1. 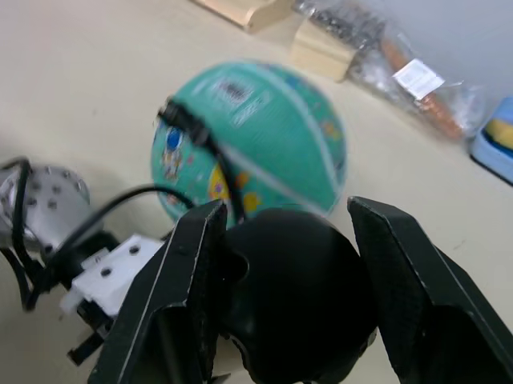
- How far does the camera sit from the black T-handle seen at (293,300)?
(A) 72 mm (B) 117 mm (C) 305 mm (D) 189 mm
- A
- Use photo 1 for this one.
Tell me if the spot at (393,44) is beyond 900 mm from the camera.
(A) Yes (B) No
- B
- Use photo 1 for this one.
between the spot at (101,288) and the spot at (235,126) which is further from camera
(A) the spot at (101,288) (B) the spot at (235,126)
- B
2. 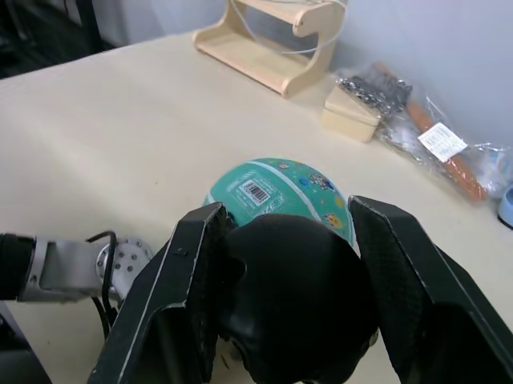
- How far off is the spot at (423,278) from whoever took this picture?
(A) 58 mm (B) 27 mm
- A
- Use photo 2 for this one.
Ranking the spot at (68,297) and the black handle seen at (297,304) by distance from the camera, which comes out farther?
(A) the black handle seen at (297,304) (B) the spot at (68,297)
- B
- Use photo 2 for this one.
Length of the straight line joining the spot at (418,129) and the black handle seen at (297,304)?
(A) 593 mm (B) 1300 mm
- A
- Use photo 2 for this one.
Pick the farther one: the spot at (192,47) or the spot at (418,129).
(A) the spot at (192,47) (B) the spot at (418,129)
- A
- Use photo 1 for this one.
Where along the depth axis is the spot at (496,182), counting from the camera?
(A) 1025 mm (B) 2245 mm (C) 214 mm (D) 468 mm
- D
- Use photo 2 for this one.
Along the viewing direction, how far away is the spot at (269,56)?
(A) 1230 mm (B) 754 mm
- B
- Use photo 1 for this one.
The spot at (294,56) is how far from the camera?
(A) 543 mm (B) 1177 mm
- A
